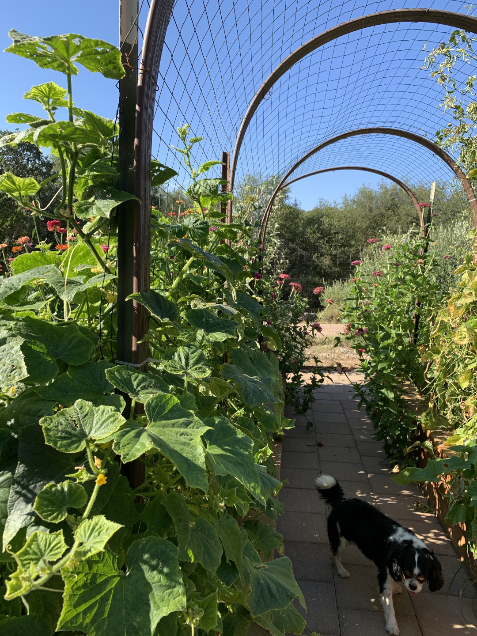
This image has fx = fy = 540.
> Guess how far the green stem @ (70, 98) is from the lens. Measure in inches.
44
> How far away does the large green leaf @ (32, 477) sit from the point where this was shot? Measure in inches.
37
